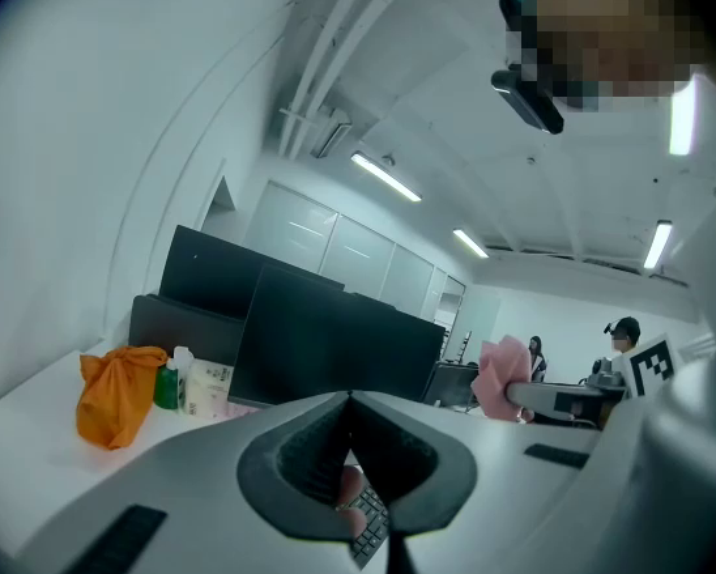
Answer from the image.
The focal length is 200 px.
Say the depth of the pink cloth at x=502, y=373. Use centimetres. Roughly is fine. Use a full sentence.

Relative to the camera, the pink cloth at x=502, y=373 sits at a depth of 19 cm.

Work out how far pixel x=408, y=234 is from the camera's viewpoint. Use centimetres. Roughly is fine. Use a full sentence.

Pixel x=408, y=234 appears at a camera distance of 381 cm.

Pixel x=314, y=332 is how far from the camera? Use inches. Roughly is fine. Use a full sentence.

The range from the camera to pixel x=314, y=332 is 16 in.

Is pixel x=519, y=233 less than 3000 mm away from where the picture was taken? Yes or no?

No.

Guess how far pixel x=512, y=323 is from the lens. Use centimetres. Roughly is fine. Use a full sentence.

In this image, the depth of pixel x=512, y=323 is roughly 385 cm.

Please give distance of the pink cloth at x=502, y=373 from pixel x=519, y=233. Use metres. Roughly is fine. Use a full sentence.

The pink cloth at x=502, y=373 and pixel x=519, y=233 sit about 4.98 m from each other.

